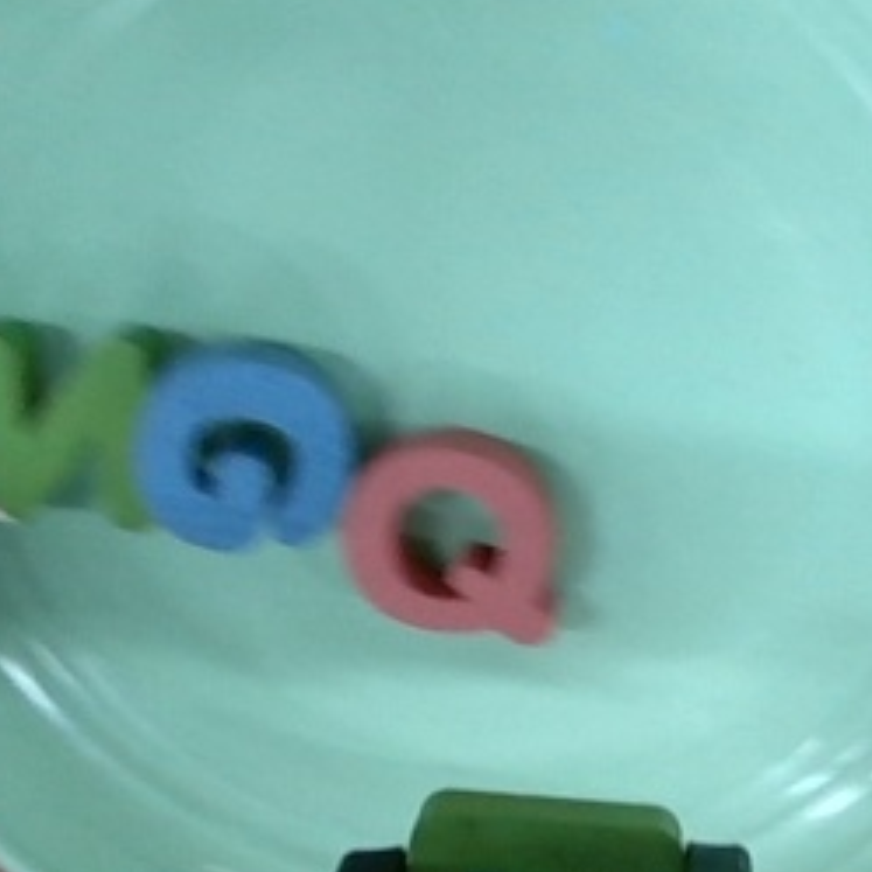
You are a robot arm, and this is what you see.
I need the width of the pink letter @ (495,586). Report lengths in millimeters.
32 mm
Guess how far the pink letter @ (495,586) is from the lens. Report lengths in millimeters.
212 mm
